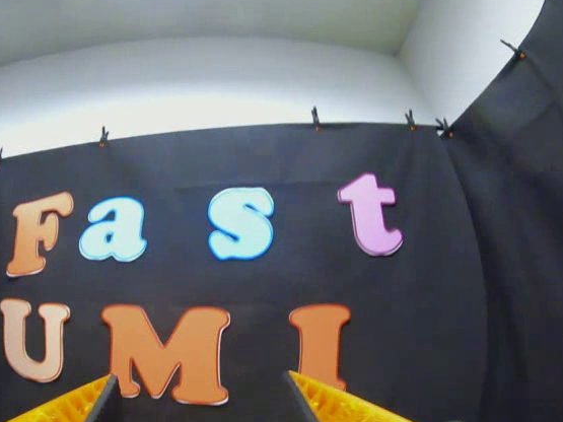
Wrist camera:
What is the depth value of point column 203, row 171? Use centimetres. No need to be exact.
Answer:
100
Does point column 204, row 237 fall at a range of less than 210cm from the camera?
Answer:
Yes.
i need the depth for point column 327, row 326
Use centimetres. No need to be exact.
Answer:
78
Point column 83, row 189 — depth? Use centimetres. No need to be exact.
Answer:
101
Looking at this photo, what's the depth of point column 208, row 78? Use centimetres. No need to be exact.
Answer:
166
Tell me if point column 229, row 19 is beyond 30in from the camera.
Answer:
Yes.
